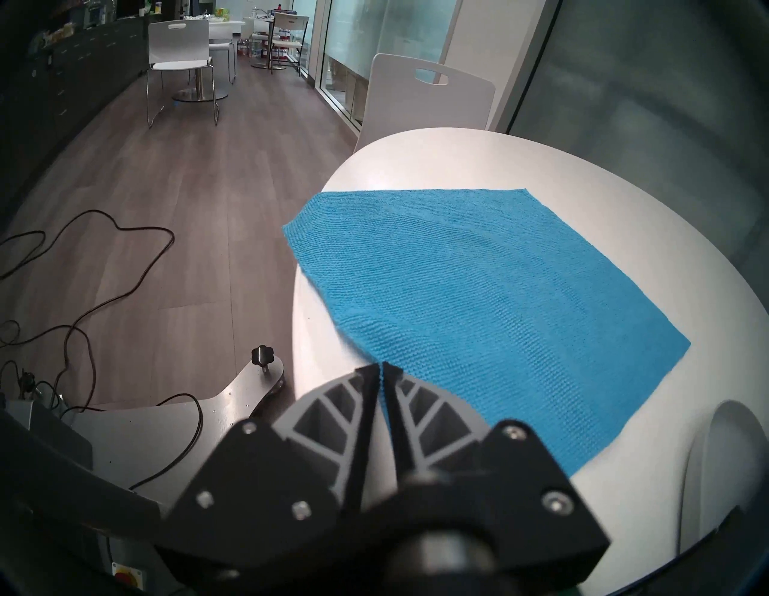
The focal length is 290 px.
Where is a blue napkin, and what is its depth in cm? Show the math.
Position in the image: (473, 290)
Opposite edges: (350, 192), (625, 422)
Size in pixels = sqrt((625 - 350)^2 + (422 - 192)^2) = 359 px
True size ≈ 24.2 cm
Distance from the camera = focal length * true size / size in pixels = 290 * 24.2 / 359 = 19.5 cm
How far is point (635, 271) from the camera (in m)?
0.27
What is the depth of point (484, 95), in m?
0.92
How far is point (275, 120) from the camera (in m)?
2.46
